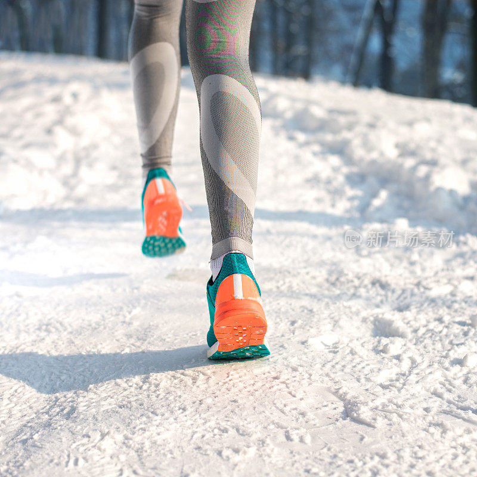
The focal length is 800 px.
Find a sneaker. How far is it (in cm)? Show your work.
Location: (235, 313)
Opposite edges: (232, 253), (238, 357)
Size in the image = √((238 - 232)² + (357 - 253)²) = 104 px
True size ≈ 17.0 cm
Distance from the camera = focal length × true size / size in the image = 800 × 17.0 / 104 = 130.8 cm
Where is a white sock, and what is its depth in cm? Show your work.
Location: (220, 260)
Opposite edges: (210, 266), (253, 260)
Size in the image = √((253 - 210)² + (266 - 260)²) = 43 px
True size ≈ 7.3 cm
Distance from the camera = focal length × true size / size in the image = 800 × 7.3 / 43 = 135.8 cm
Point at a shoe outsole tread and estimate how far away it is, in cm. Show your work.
Location: (163, 245)
Opposite edges: (142, 247), (185, 244)
Size in the image = √((185 - 142)² + (247 - 244)²) = 43 px
True size ≈ 9.0 cm
Distance from the camera = focal length × true size / size in the image = 800 × 9.0 / 43 = 167.4 cm
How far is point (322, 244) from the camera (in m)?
2.159
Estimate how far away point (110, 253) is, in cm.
206.8
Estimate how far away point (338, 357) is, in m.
1.423
